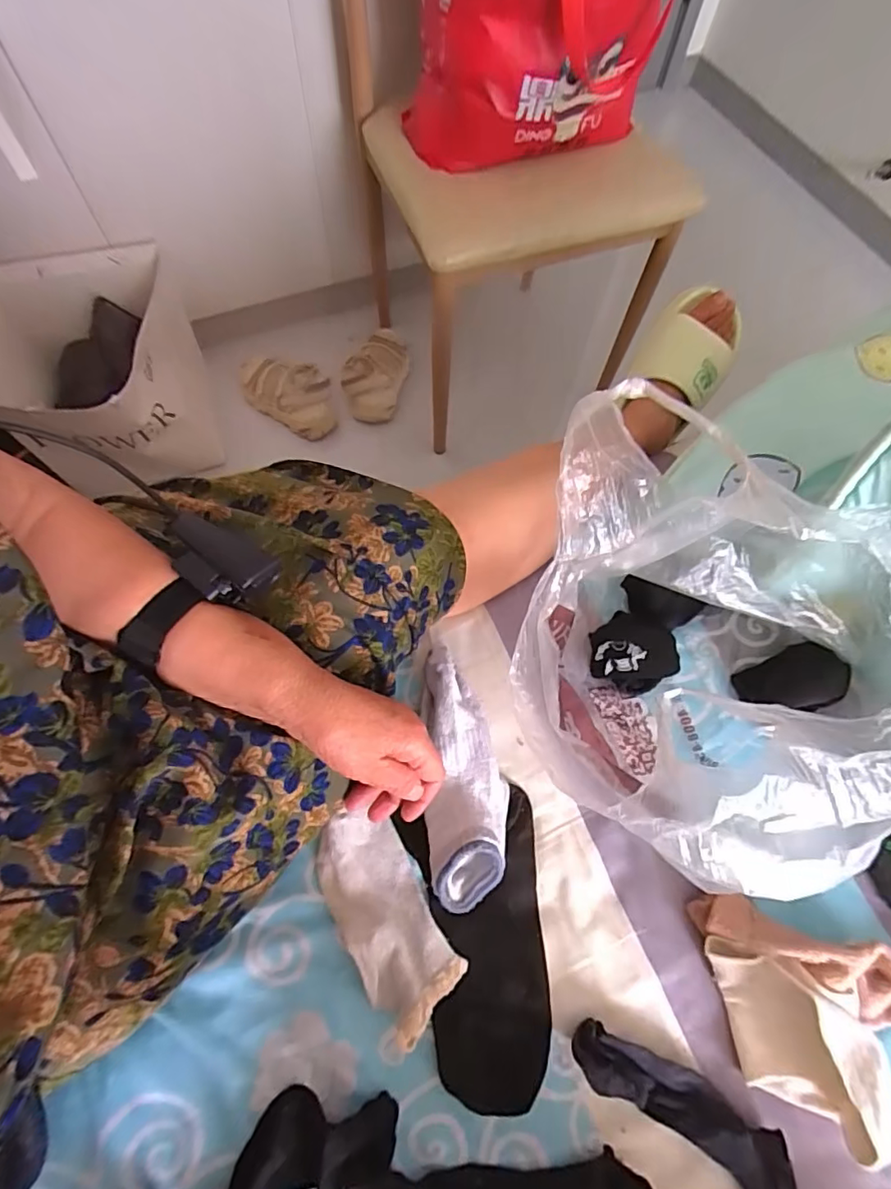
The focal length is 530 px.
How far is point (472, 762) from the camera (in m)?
0.39
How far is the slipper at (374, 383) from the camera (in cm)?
115.9
